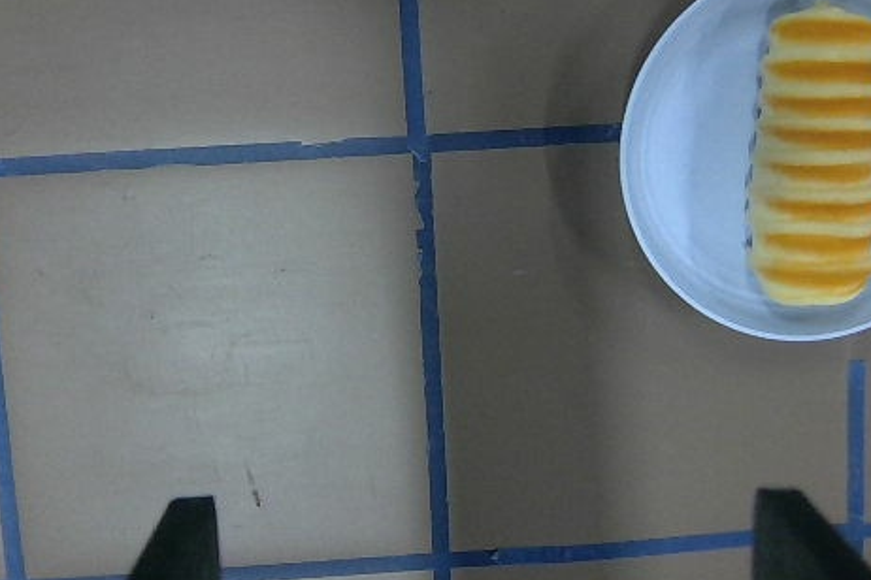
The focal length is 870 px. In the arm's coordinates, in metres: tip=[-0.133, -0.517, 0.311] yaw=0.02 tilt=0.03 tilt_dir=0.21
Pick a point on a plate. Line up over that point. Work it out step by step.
Plate: at (690, 113)
Where the gripper would land: (421, 243)
Gap right in the picture ≈ 0.146 m
Gap up in the picture ≈ 0.070 m
Picture right, in the arm's axes = (cos(yaw), sin(yaw)) = (cos(0.02), sin(0.02)) = (1.000, 0.020)
Picture up, in the arm's axes = (-sin(yaw), cos(yaw)) = (-0.020, 1.000)
Move = gap right × picture right + gap up × picture up = 0.146 × (1.000, 0.020) + 0.070 × (-0.020, 1.000) = (0.145, 0.073) m
Target = tip + move = (-0.133, -0.517) + (0.145, 0.073) = (0.012, -0.444) m
Length of the move = √(0.145² + 0.073²) = 0.162 m
Already lined up (within 0.02 m)? 0.162 ≥ 0.02, so no
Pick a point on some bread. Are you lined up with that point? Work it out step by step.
Bread: at (815, 189)
Where the gripper would land: (421, 243)
Gap right in the picture ≈ 0.203 m
Gap up in the picture ≈ 0.031 m
Picture right, in the arm's axes = (cos(yaw), sin(yaw)) = (cos(0.02), sin(0.02)) = (1.000, 0.020)
Picture up, in the arm's axes = (-sin(yaw), cos(yaw)) = (-0.020, 1.000)
Move = gap right × picture right + gap up × picture up = 0.203 × (1.000, 0.020) + 0.031 × (-0.020, 1.000) = (0.202, 0.035) m
Target = tip + move = (-0.133, -0.517) + (0.202, 0.035) = (0.069, -0.482) m
Length of the move = √(0.202² + 0.035²) = 0.205 m
Lined up (within 0.02 m)? 0.205 ≥ 0.02, so no
